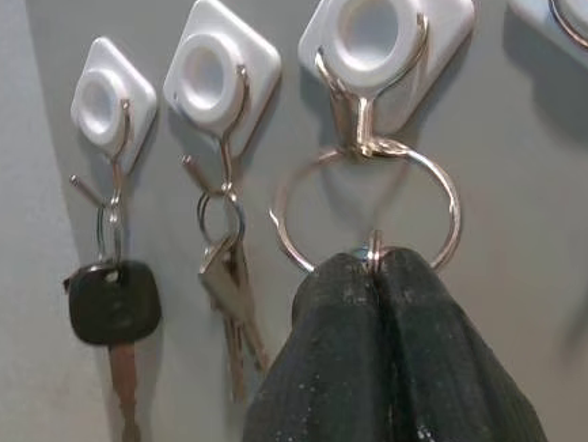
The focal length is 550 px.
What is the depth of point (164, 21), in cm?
19.3
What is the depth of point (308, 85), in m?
0.162
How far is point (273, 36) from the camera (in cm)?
16.6
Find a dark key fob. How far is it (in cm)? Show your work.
Pixel: (114, 302)
Edge pixels: (70, 310), (157, 296)
Size in the image = √((157 - 70)² + (310 - 296)²) = 88 px
Real size ≈ 3.2 cm
Distance from the camera = focal length · real size / size in the image = 550 · 3.2 / 88 = 20.0 cm
